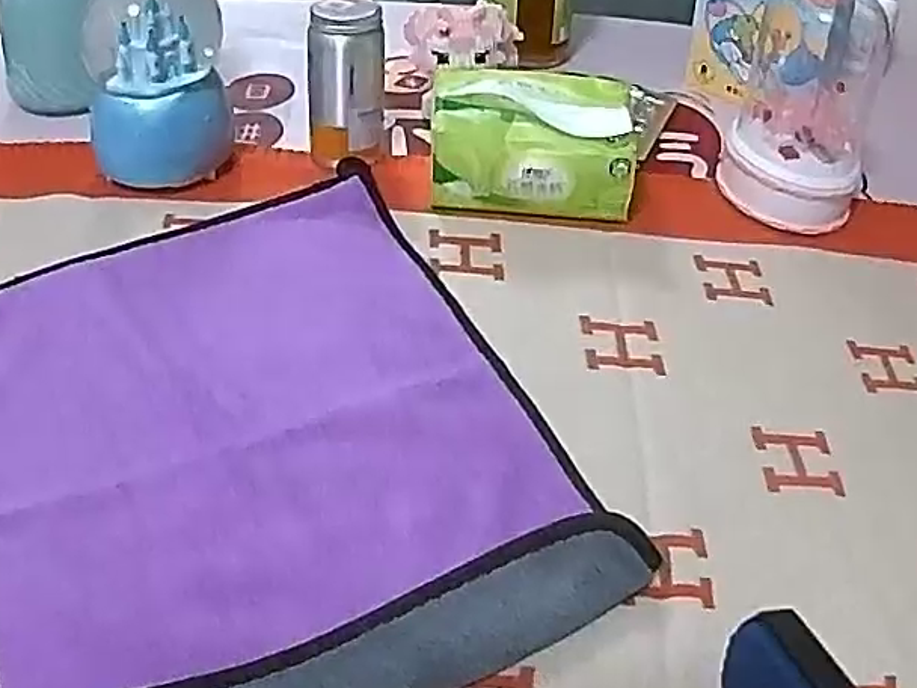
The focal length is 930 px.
> Suppose the green tissue pack exactly fills one box and the purple towel at (260, 495) exactly fills another. Which box holds the purple towel at (260, 495), the bigger box or the smaller box?
the bigger box
> Suppose the right arm holds the purple towel at (260, 495) and the left arm holds the green tissue pack, each across its width. Which arm has its fingers farther apart, left arm or right arm?
right arm
